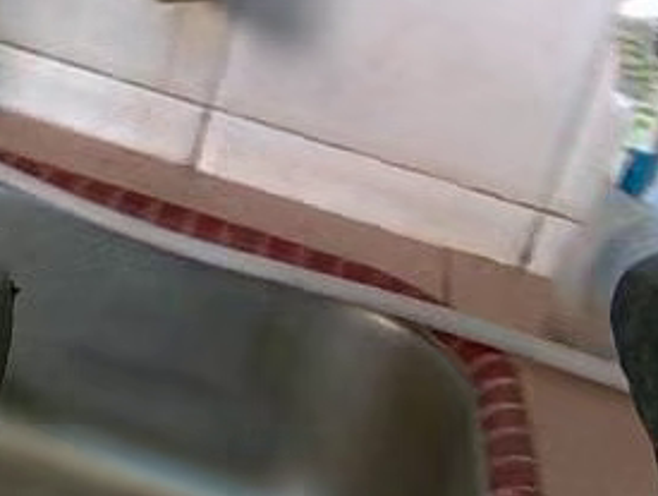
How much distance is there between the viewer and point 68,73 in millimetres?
517

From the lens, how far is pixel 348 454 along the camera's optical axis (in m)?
0.46

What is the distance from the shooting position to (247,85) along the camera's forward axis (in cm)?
51.3

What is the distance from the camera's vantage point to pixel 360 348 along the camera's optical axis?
44.7 cm

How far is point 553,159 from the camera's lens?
51.4cm

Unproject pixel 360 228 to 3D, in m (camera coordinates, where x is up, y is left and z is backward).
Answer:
(0.011, -0.015, -0.518)

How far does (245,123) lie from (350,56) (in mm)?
67

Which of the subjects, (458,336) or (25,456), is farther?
(25,456)

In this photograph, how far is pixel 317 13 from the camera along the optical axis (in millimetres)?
498

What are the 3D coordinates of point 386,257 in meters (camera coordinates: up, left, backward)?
(-0.004, -0.027, -0.491)

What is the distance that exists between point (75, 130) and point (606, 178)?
0.28m

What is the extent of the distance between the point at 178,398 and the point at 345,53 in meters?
0.20

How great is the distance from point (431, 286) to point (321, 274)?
0.06 meters

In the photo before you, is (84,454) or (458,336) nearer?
(458,336)

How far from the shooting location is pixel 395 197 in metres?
0.53

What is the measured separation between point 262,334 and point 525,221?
0.524 feet

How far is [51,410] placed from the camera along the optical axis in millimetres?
490

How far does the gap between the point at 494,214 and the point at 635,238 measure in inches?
4.75

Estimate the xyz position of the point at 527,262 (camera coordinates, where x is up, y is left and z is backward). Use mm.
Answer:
(-7, -105, -533)

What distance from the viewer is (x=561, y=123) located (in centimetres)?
50.8
